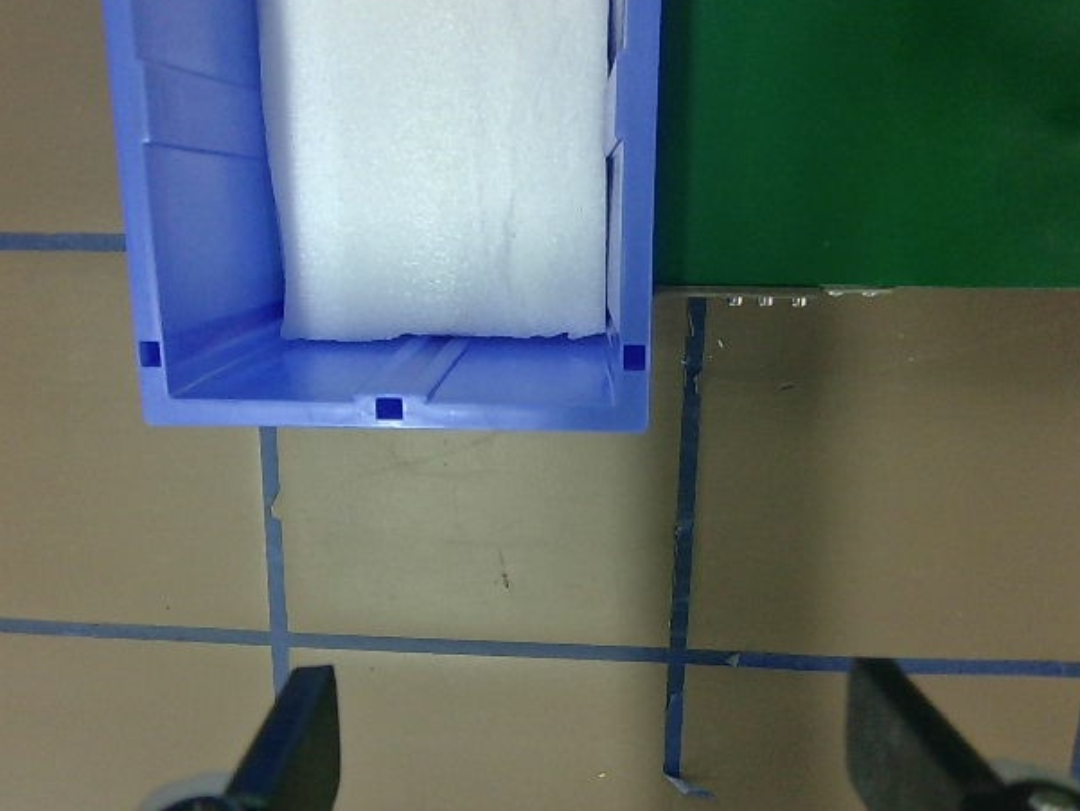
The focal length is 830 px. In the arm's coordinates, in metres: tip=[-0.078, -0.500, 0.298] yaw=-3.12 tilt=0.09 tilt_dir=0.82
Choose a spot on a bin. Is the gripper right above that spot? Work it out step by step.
Bin: at (381, 409)
Going straight down, the gripper lands at: (580, 389)
Gap right in the image ≈ -0.078 m
Gap up in the image ≈ 0.019 m, after correcting for the viewing angle (in raw pixels, the point is below the landing spot)
Image right, in the arm's axes = (cos(yaw), sin(yaw)) = (cos(-3.12), sin(-3.12)) = (-1.000, -0.022)
Image up, in the arm's axes = (-sin(yaw), cos(yaw)) = (0.022, -1.000)
Move = gap right × image right + gap up × image up = -0.078 × (-1.000, -0.022) + 0.019 × (0.022, -1.000) = (0.078, -0.017) m
New position = tip + move = (-0.078, -0.500) + (0.078, -0.017) = (0.000, -0.517) m
Length of the move = √(0.078² + (-0.017)²) = 0.080 m
Lined up (within 0.02 m)? 0.080 ≥ 0.02, so no
